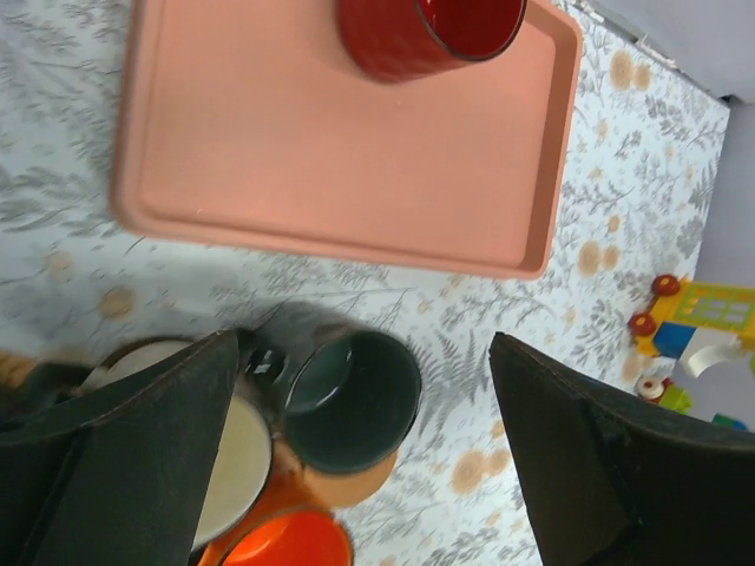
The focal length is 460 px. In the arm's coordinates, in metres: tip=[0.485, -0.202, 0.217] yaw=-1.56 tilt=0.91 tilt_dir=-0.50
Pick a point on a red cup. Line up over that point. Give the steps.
Red cup: pixel (399, 40)
Going straight down, the gripper lands at: (215, 285)
Gap right in the image ~ 0.087 m
Gap up in the image ~ 0.146 m
Image right, in the arm's axes = (cos(yaw), sin(yaw)) = (cos(-1.56), sin(-1.56)) = (0.011, -1.000)
Image up, in the arm's axes = (-sin(yaw), cos(yaw)) = (1.000, 0.011)
Move = gap right * image right + gap up * image up = 0.087 * (0.011, -1.000) + 0.146 * (1.000, 0.011) = (0.147, -0.085) m
New position = tip + move = (0.485, -0.202) + (0.147, -0.085) = (0.632, -0.287) m
Length of the move = sqrt(0.147**2 + (-0.085)**2) = 0.170 m
Lined up before the move (within 0.02 m)? 0.170 >= 0.02, so no
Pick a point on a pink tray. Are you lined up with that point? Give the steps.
Pink tray: pixel (261, 142)
Going straight down, the gripper lands at: (215, 285)
Gap right in the image ~ 0.027 m
Gap up in the image ~ 0.094 m
Image right, in the arm's axes = (cos(yaw), sin(yaw)) = (cos(-1.56), sin(-1.56)) = (0.011, -1.000)
Image up, in the arm's axes = (-sin(yaw), cos(yaw)) = (1.000, 0.011)
Move = gap right * image right + gap up * image up = 0.027 * (0.011, -1.000) + 0.094 * (1.000, 0.011) = (0.094, -0.026) m
New position = tip + move = (0.485, -0.202) + (0.094, -0.026) = (0.579, -0.228) m
Length of the move = sqrt(0.094**2 + (-0.026)**2) = 0.098 m
Lined up (within 0.02 m)? 0.098 >= 0.02, so no
